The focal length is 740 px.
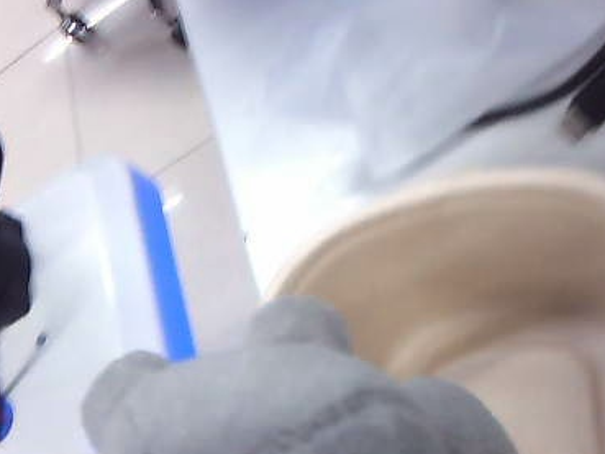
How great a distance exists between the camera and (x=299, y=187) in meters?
0.28

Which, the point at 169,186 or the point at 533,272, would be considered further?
the point at 169,186

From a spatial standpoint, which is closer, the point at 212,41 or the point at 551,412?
the point at 551,412

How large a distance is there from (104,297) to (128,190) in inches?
2.13

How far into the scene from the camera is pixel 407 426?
0.08m

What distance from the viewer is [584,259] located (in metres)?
0.18

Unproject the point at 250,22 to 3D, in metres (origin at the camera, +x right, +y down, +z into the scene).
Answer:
(-0.022, -0.088, 0.333)

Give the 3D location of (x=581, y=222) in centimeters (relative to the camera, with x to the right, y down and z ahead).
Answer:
(6.6, -0.1, 17.5)

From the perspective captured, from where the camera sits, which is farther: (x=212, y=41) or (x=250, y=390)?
(x=212, y=41)

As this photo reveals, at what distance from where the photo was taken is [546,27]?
225 millimetres

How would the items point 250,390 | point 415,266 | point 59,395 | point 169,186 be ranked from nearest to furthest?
point 250,390, point 415,266, point 59,395, point 169,186

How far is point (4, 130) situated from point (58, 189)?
1672mm

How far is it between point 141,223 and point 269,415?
262 mm

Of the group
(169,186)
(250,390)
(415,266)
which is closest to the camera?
(250,390)

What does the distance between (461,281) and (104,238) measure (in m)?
0.18

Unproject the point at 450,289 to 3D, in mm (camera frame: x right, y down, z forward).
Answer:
(42, 18, 210)

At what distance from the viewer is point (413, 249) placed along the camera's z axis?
0.657ft

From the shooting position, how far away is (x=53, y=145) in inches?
69.08

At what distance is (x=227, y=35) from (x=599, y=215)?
21.3 cm

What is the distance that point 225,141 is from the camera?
31.3cm

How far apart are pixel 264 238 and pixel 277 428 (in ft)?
0.67

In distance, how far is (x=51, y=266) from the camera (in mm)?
336

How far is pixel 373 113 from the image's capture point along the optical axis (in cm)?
24.2
